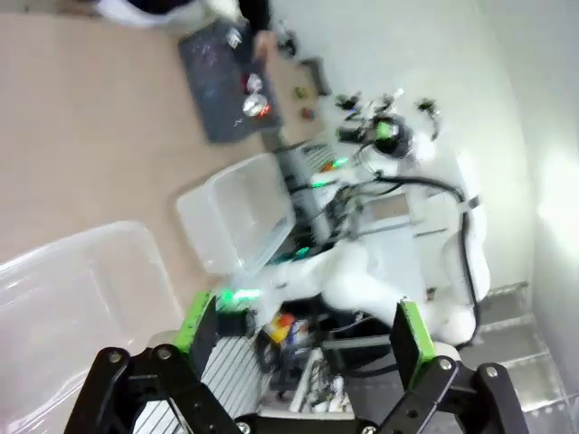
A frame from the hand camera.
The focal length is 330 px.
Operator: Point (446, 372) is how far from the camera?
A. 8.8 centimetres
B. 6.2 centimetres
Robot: A.
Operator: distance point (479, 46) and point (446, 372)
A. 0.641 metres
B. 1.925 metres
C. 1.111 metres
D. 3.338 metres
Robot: D.
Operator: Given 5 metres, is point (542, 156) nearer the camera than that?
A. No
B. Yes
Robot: B.
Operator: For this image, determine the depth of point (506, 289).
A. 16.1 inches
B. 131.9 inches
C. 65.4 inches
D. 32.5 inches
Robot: B.
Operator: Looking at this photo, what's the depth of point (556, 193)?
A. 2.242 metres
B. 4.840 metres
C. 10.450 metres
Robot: A.
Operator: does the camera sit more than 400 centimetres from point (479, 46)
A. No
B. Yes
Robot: A.
